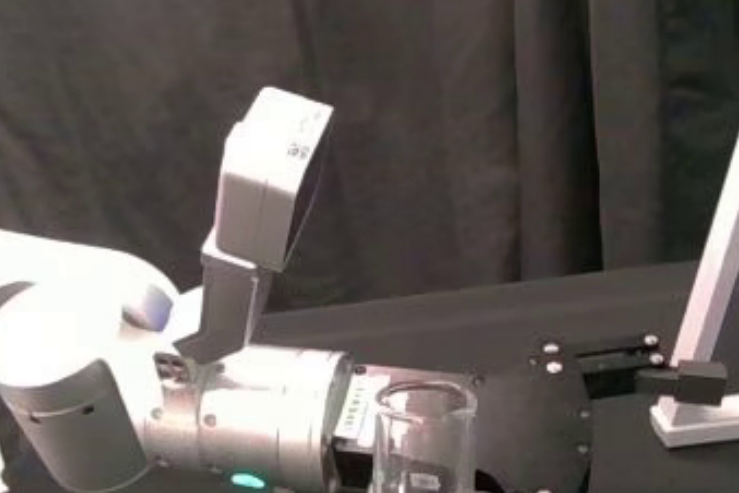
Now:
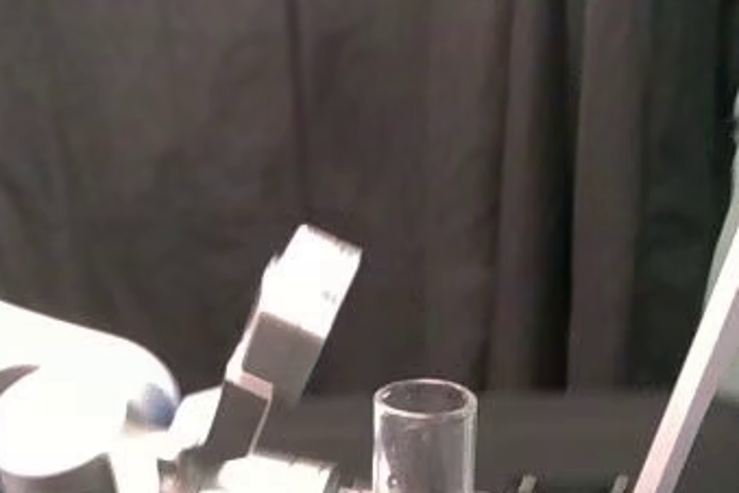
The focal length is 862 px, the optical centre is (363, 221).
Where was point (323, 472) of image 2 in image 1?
[332, 358]
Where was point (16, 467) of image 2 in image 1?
[12, 379]
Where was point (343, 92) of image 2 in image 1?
out of view
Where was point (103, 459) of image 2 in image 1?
[101, 364]
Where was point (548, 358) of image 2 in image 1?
[581, 244]
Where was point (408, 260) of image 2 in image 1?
[431, 163]
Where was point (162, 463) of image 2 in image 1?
[159, 358]
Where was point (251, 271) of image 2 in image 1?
hidden
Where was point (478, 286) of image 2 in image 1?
[504, 180]
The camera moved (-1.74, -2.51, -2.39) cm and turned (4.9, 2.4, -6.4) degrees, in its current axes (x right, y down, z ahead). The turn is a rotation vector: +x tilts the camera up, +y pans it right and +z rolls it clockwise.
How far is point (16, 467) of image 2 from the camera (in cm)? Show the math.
Match in image 1: (12, 379)
Lens distortion: small
Corrected for the turn = (12, 379) rotated by (-4.9, -2.4, 6.4) degrees = (-58, 416)
Shift in x = -58 - 16 = -74 px
Pixels from centre = -58 - 363 = -421 px
Depth = (focal length * move right - pixels from centre * move ahead) / shift = (862 * (-1.74) - (-421) * (-2.39)) / (-74) = (-1499.88 - 1006.19) / (-74) = -2506.07 / (-74) = 33.9 cm
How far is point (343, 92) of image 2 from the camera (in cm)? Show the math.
Match in image 1: out of view, so can't triangulate
Estimated depth ~ 117.3 cm
